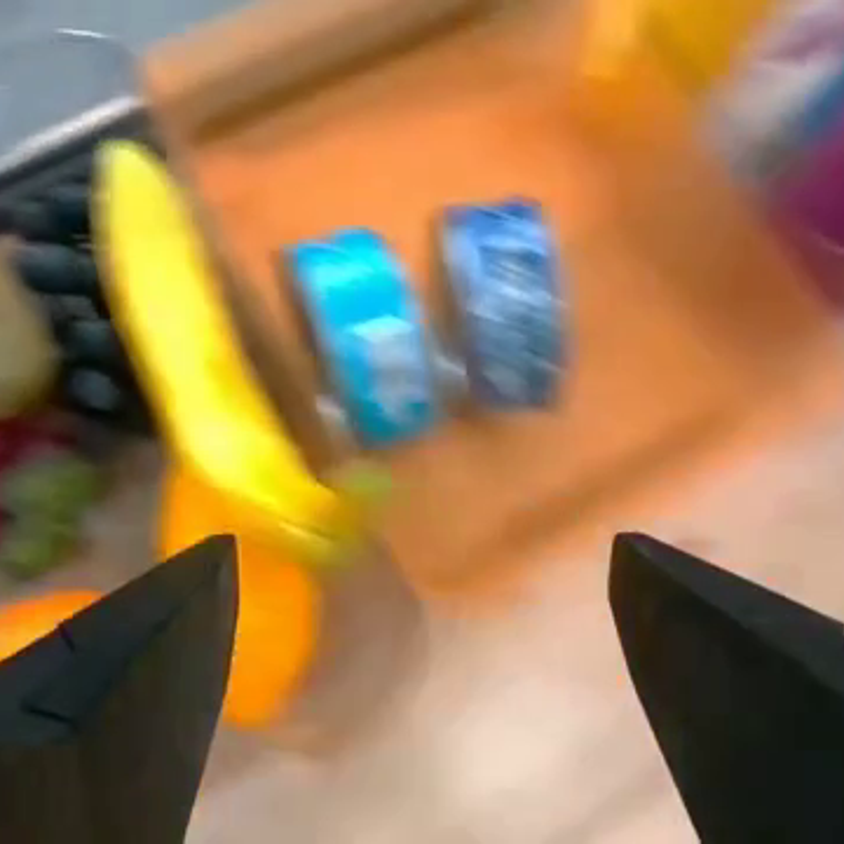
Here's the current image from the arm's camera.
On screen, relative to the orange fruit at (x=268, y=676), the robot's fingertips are higher.
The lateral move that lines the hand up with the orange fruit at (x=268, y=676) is 4.1 cm left.
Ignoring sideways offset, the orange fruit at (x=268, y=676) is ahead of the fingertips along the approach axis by 11.1 cm.
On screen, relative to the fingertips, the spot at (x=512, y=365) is higher.
